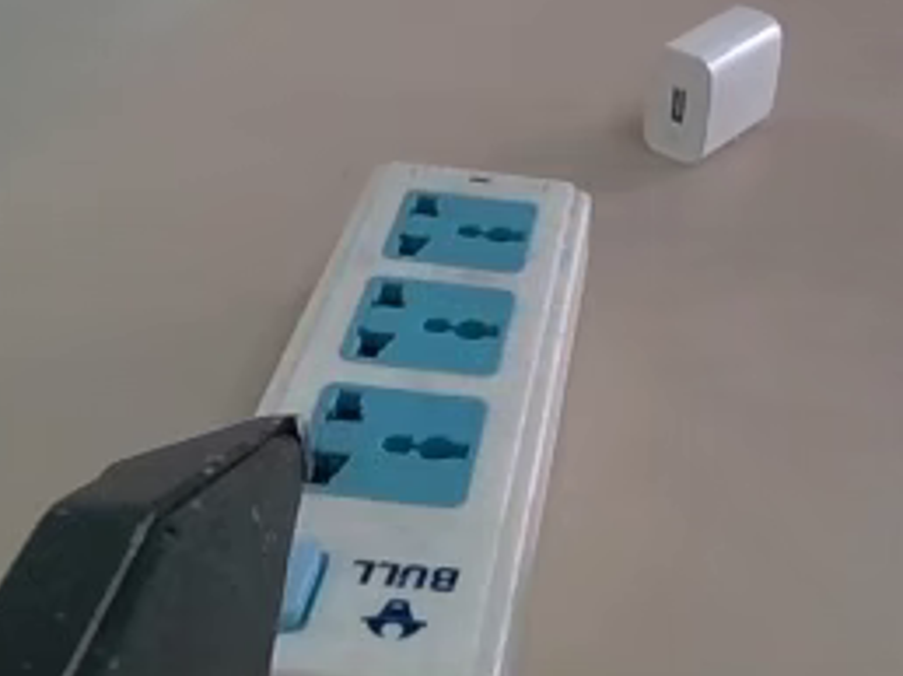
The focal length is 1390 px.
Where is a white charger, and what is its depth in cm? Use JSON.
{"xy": [712, 89], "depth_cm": 40.8}
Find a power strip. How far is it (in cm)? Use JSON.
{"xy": [425, 369], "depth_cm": 27.1}
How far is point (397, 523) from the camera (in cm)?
23.5
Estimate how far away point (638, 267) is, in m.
0.38
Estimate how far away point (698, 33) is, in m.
0.41
